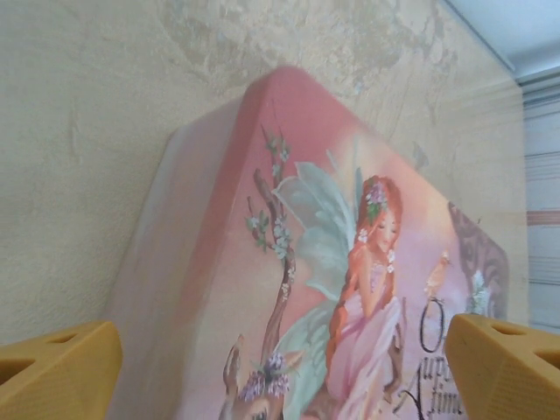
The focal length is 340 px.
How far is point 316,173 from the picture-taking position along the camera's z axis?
0.395 feet

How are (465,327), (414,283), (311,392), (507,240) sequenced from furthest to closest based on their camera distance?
1. (507,240)
2. (414,283)
3. (311,392)
4. (465,327)

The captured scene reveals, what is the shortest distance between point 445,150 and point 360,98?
161 mm

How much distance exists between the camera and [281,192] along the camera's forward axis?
11.0cm

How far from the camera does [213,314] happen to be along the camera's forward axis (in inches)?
3.62

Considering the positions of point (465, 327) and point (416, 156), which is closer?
point (465, 327)

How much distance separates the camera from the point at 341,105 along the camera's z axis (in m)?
0.132

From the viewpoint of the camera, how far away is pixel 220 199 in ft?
0.334

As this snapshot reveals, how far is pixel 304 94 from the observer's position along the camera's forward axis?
0.119 m

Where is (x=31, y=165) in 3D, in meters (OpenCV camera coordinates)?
(-0.100, -0.017, 0.138)

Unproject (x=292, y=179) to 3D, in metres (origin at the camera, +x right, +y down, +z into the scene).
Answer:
(0.005, -0.009, 0.113)

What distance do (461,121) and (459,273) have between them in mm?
296

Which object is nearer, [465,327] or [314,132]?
[465,327]

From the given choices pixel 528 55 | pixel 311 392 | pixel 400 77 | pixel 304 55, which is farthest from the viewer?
pixel 528 55

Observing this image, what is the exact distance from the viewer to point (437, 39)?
387mm

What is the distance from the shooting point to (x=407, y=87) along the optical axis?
33.7 centimetres

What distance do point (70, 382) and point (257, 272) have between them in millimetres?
52

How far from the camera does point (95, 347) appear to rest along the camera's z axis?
8.3cm

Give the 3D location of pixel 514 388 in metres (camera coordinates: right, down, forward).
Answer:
(0.048, 0.037, 0.068)

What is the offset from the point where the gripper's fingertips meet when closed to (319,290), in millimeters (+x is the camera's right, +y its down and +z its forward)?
(14, -5, 24)

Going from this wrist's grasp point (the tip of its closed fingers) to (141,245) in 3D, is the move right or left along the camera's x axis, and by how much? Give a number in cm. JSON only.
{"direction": "left", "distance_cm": 5.9}

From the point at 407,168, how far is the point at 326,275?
0.241 ft

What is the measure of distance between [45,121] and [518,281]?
2.105 ft

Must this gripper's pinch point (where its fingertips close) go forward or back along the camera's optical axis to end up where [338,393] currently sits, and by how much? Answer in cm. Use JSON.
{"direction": "forward", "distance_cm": 2.9}

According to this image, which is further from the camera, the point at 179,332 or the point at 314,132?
the point at 314,132

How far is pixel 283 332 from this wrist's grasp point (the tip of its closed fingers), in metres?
0.014
